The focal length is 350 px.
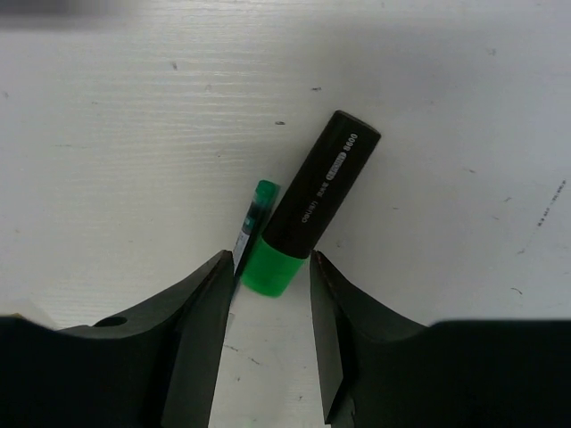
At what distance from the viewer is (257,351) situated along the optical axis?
244 millimetres

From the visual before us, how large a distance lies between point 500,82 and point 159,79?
147mm

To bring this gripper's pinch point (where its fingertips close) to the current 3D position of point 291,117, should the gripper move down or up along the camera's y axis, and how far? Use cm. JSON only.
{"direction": "up", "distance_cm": 6.3}

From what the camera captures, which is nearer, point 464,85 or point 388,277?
point 464,85

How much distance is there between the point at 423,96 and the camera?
0.497 feet

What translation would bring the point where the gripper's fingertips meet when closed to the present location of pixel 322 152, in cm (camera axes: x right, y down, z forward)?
(2.3, -4.6, 0.7)

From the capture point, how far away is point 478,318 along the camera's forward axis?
0.716 feet

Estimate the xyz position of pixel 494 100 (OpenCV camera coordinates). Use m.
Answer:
(0.091, -0.052, 0.151)

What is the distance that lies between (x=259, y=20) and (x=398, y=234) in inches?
4.89

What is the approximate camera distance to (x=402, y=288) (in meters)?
0.208

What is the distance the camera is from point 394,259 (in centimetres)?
19.8

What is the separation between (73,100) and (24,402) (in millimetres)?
160

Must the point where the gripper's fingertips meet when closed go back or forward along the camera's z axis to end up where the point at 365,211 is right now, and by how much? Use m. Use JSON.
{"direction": "forward", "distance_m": 0.033}

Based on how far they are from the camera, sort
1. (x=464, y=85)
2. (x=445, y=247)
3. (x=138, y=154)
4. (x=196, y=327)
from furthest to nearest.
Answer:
(x=445, y=247)
(x=138, y=154)
(x=464, y=85)
(x=196, y=327)

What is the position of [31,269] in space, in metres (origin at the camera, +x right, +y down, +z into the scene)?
(-0.158, 0.031, 0.215)

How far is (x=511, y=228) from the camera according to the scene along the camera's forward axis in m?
0.184

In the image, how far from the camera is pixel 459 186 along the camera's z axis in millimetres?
173

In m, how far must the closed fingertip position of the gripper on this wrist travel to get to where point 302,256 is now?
0.035

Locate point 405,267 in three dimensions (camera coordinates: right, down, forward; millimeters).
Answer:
(69, 28, 200)

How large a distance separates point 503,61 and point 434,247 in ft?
0.312

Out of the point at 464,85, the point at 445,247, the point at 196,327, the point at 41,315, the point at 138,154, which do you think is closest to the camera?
the point at 196,327

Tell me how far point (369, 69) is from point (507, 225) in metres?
0.111

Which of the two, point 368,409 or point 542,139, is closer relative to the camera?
point 368,409

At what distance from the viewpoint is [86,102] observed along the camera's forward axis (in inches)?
6.27

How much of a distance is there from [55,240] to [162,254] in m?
0.063

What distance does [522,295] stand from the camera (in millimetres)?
207

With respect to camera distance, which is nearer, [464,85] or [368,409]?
[368,409]
